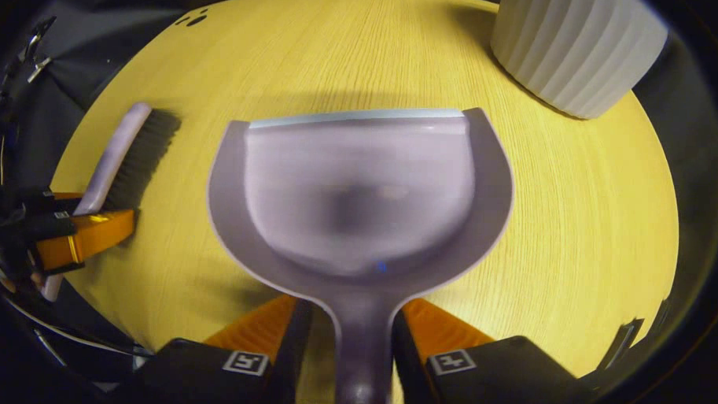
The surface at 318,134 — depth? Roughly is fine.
16 cm
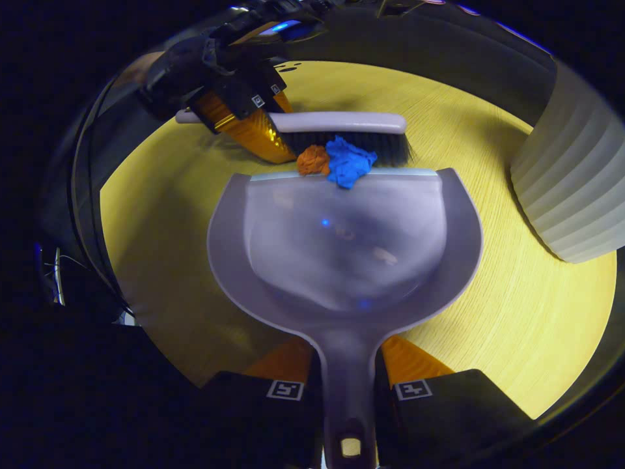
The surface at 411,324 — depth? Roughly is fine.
10 cm
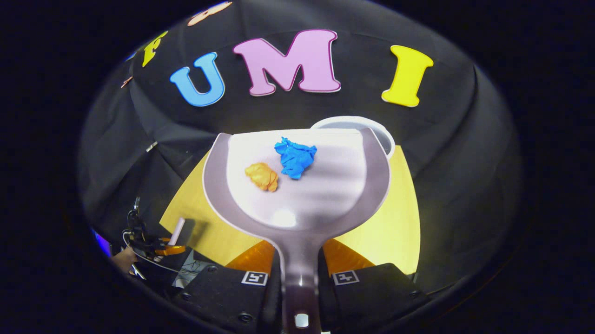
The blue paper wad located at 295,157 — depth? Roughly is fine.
17 cm
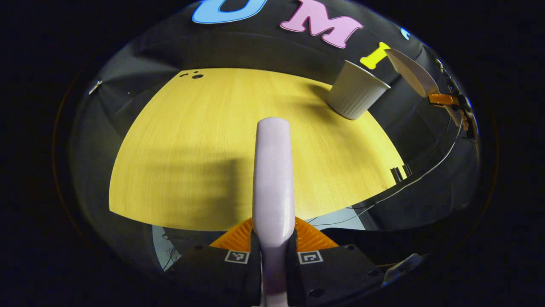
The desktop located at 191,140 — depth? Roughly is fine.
28 cm
